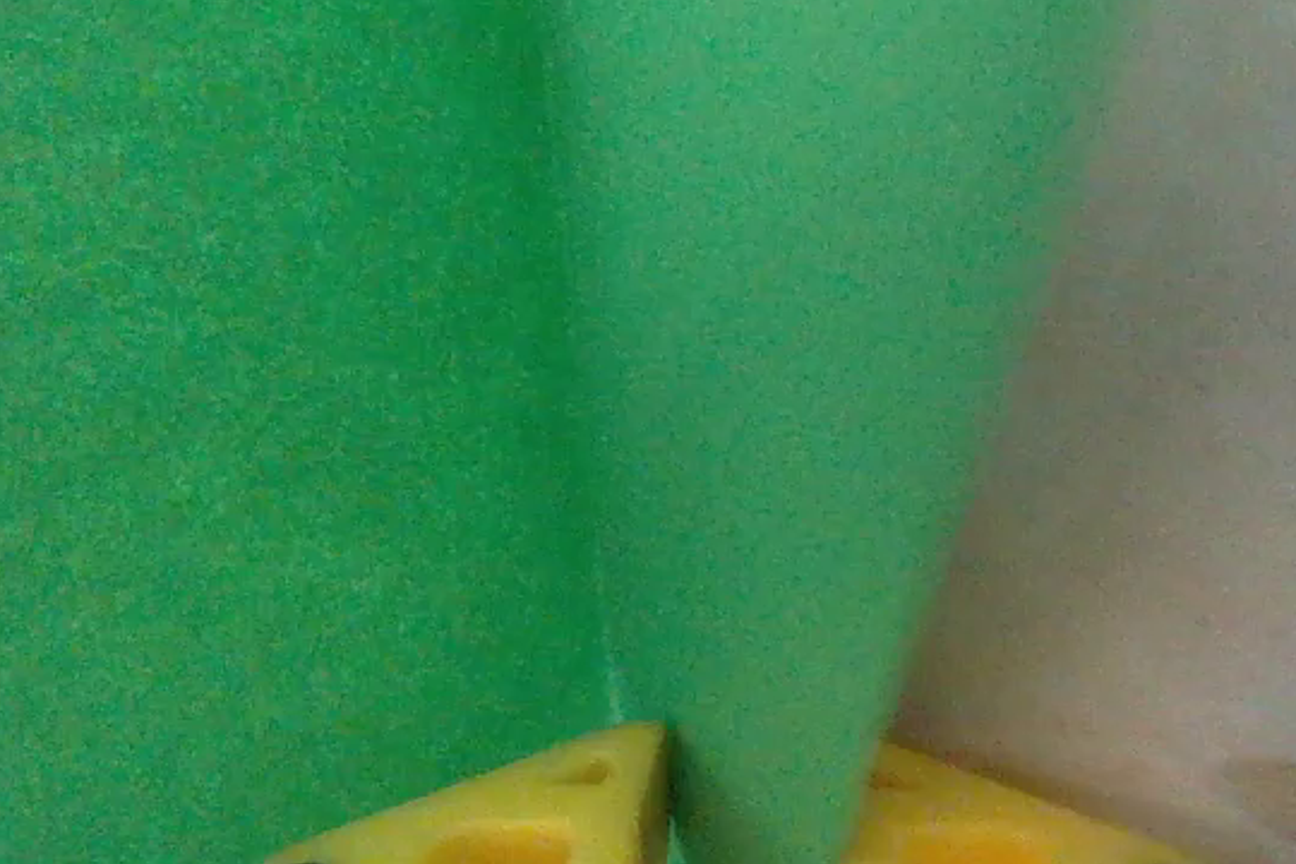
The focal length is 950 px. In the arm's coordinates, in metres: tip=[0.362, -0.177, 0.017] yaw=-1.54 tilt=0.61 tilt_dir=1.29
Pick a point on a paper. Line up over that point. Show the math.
Paper: at (337, 330)
Spot straight below the gripper: (736, 775)
Gap right in the picture ≈ -0.043 m
Gap up in the picture ≈ 0.042 m
Picture right, in the arm's axes = (cos(yaw), sin(yaw)) = (cos(-1.54), sin(-1.54)) = (0.031, -1.000)
Picture up, in the arm's axes = (-sin(yaw), cos(yaw)) = (1.000, 0.031)
Move = gap right × picture right + gap up × picture up = -0.043 × (0.031, -1.000) + 0.042 × (1.000, 0.031) = (0.041, 0.044) m
New position = tip + move = (0.362, -0.177) + (0.041, 0.044) = (0.403, -0.133) m
Length of the move = √(0.041² + 0.044²) = 0.060 m
Lined up before moving (within 0.02 m)? 0.060 ≥ 0.02, so no
